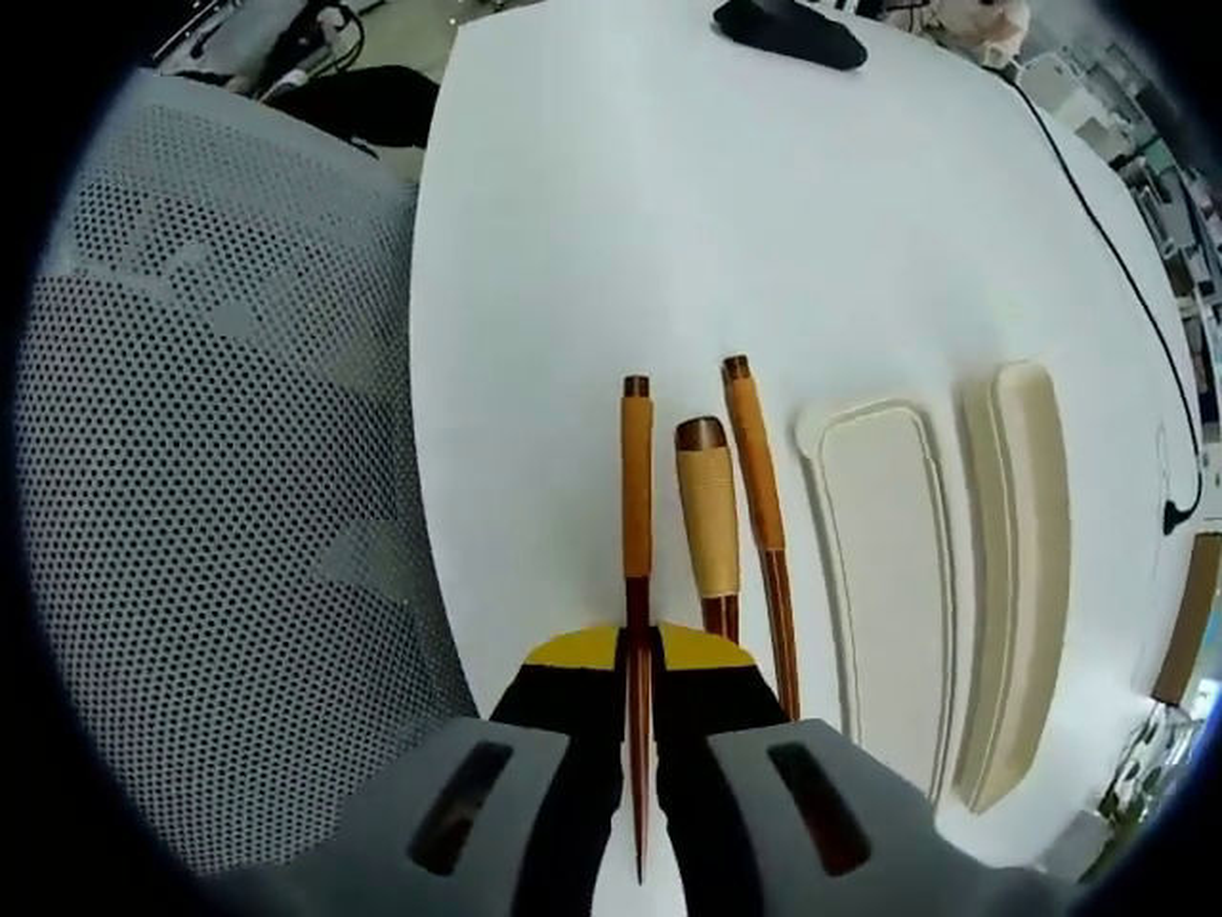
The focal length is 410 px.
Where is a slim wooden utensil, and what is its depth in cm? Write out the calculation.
Pixel: (701, 453)
Endpoints: (687, 533), (736, 526)
Apparent size = sqrt((736 - 687)^2 + (533 - 526)^2) = 49 px
Actual size: about 1.5 cm
Distance from the camera = focal length * actual size / apparent size = 410 * 1.5 / 49 = 12.6 cm
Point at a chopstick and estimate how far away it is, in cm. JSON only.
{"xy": [634, 405], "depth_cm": 12.3}
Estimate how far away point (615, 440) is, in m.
0.125
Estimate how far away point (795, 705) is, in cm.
11.1
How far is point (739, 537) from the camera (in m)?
0.120
